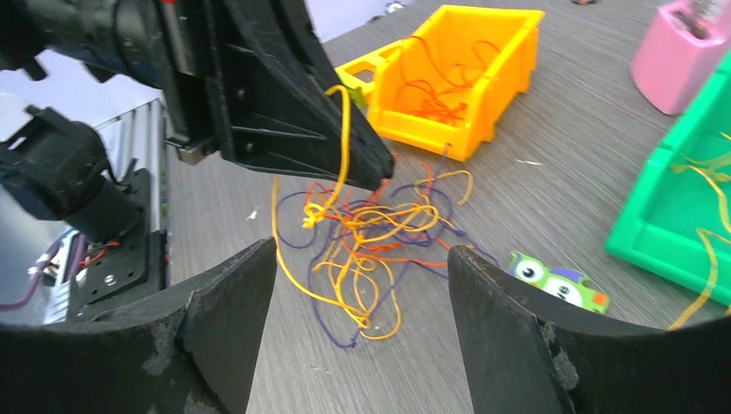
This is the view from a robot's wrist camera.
Query: Does the owl toy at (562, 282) come after or before the image centre in a left-to-right scan?
Result: after
Query: Which vertical edge of the picture, right or left, is furthest from the owl toy?
Result: left
